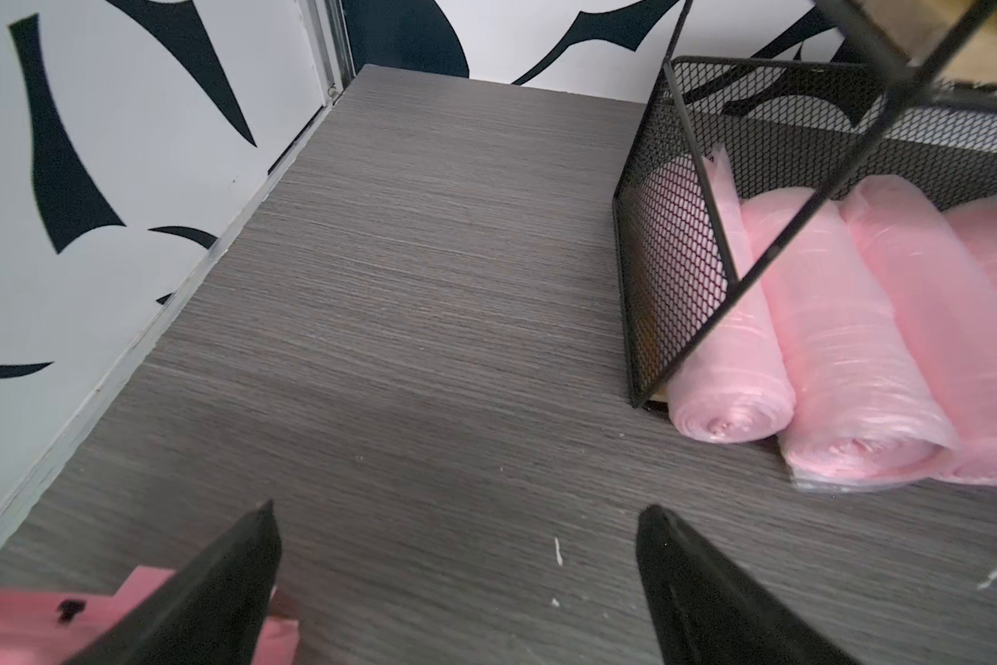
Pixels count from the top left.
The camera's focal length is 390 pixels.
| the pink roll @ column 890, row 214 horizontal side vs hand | right |
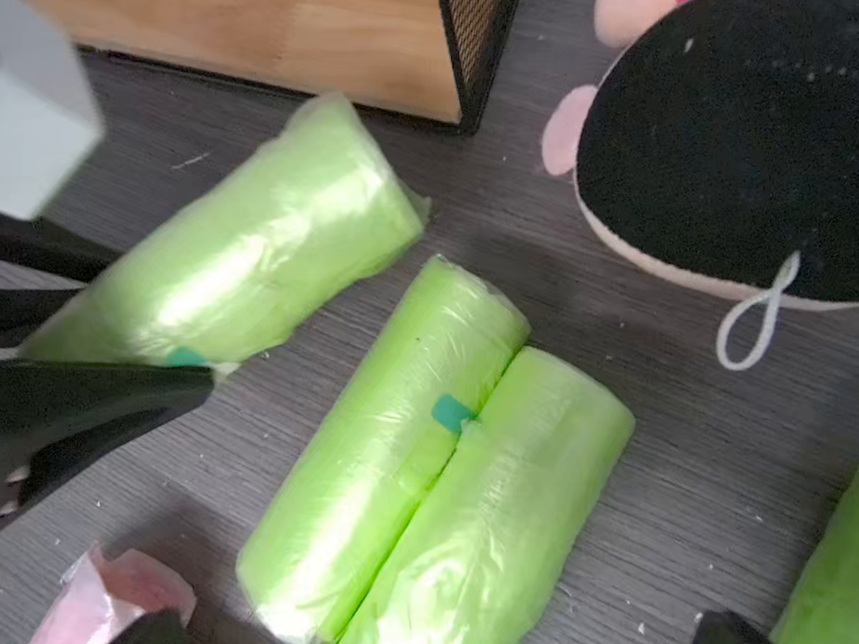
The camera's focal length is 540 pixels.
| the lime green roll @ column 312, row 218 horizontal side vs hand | left |
